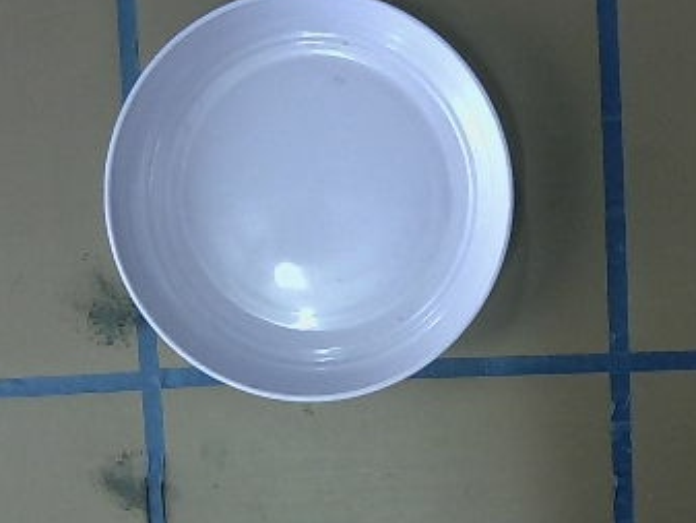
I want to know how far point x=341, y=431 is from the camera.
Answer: Roughly 493 mm.
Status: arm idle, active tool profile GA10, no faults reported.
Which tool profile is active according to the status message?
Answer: GA10
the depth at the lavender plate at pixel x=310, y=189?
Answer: 482 mm, roughly.
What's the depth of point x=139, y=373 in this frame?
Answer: That's 505 mm.
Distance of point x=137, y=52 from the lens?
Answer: Somewhere near 492 mm.
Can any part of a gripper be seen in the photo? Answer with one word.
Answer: No
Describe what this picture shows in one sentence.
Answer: An empty, round, pale lavender dish sits on a brownish surface marked with crossing strips of blue tape, with dark smudges at the lower left.
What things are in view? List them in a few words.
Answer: A round pale dish, blue tape lines, a brown surface, dark smudges
